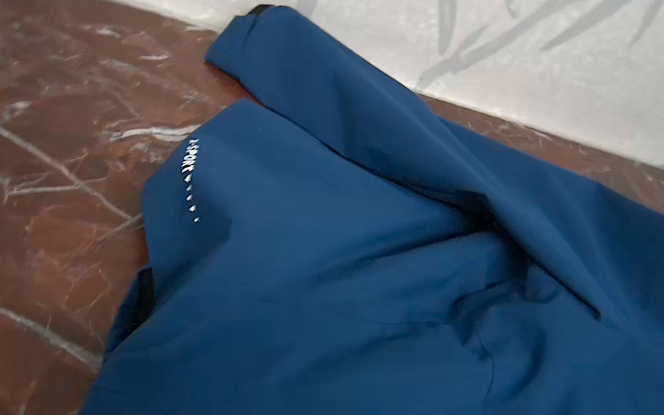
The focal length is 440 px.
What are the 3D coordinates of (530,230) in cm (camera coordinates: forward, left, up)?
(38.6, -15.8, -1.8)

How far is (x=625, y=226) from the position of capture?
1.419 feet

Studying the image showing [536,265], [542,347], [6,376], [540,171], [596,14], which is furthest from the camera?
[596,14]

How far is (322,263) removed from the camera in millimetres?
340

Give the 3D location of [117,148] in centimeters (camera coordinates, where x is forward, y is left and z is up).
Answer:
(37.8, 19.5, 5.0)

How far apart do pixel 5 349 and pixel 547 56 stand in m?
0.713

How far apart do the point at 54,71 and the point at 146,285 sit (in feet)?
0.821

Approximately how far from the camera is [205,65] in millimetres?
496

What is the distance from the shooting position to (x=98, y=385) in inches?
9.36

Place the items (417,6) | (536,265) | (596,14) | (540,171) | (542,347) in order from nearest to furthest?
(542,347), (536,265), (540,171), (417,6), (596,14)

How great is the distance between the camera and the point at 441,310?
1.234ft

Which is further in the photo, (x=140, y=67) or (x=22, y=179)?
(x=140, y=67)

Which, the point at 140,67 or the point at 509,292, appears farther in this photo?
the point at 140,67

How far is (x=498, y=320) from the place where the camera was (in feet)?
1.202

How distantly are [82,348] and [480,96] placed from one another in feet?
2.066

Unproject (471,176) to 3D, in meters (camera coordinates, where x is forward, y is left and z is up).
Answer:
(0.405, -0.117, 0.025)

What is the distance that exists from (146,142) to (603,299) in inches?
15.77

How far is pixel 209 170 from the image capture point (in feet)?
1.130

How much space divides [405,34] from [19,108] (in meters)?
0.478

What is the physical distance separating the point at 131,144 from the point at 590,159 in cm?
65.6

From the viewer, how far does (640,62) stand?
0.696 metres

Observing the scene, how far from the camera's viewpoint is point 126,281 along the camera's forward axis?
310 millimetres

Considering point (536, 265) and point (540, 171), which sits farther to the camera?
point (540, 171)
